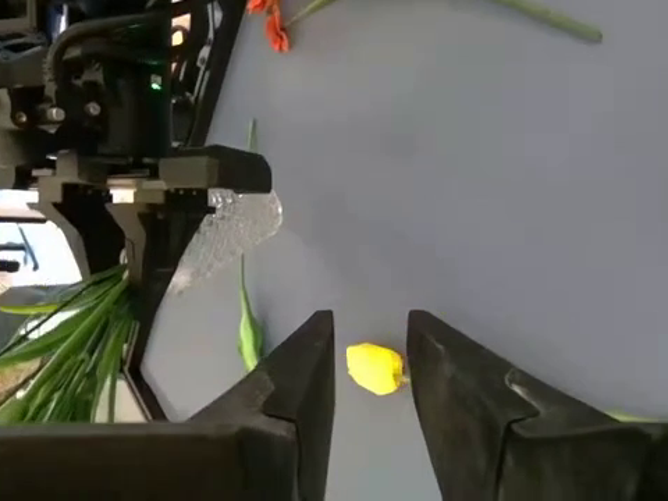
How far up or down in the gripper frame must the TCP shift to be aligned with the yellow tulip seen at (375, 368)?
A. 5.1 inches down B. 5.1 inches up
A

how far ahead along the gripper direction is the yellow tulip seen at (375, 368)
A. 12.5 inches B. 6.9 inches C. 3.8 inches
B

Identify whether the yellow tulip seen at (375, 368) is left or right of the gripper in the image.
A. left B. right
B

